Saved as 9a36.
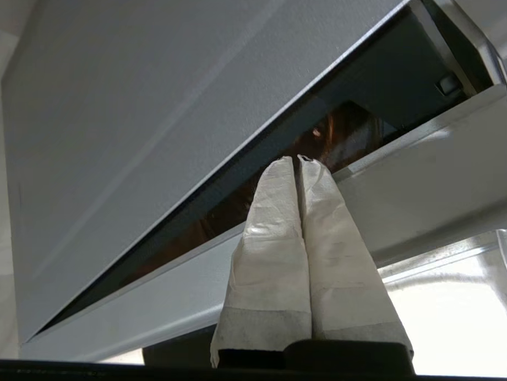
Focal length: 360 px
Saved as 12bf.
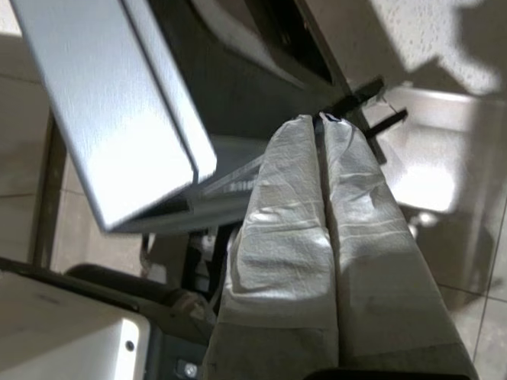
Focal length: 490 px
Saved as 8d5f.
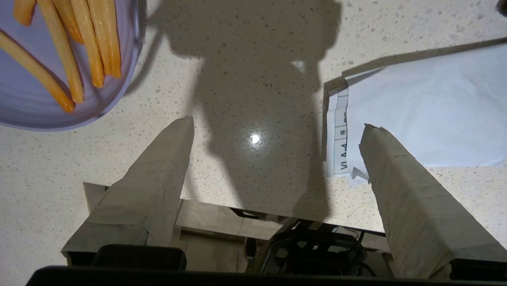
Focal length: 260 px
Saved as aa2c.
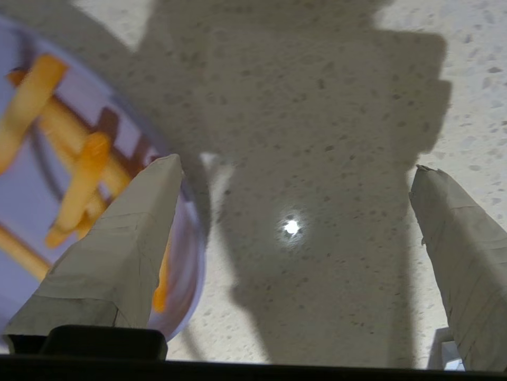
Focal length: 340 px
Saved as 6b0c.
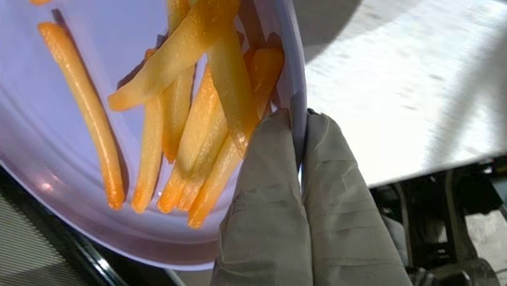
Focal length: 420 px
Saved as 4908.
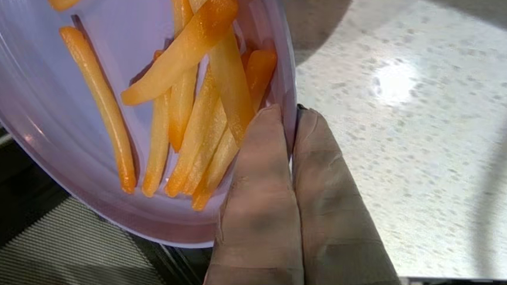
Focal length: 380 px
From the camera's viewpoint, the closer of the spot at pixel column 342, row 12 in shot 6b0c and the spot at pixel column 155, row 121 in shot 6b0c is the spot at pixel column 155, row 121 in shot 6b0c.
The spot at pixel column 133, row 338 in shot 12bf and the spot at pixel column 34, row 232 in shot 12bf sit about 1.17 m from each other.
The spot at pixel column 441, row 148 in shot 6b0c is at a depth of 0.22 m.
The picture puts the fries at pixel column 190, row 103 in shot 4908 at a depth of 0.15 m.
